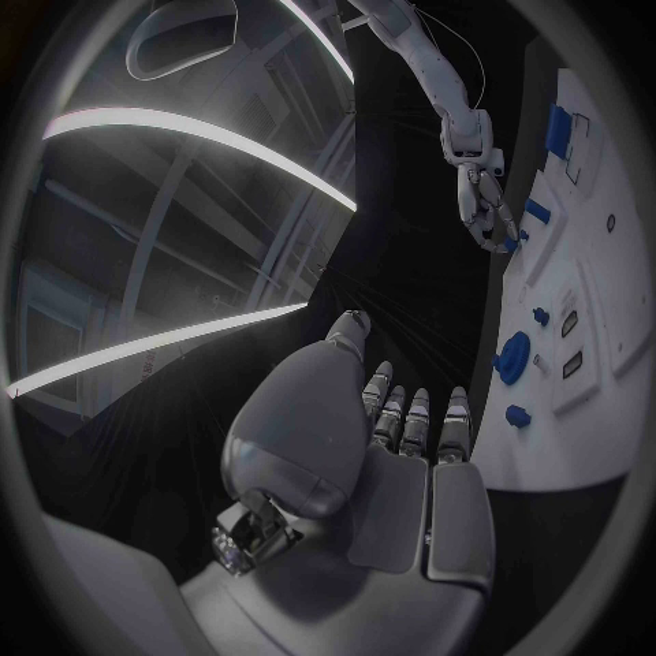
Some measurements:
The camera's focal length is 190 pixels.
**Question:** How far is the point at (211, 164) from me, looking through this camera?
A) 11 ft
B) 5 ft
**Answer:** B)

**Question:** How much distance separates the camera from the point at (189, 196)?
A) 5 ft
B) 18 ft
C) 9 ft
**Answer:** A)

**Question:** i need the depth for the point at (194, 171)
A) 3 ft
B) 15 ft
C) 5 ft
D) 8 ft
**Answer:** C)

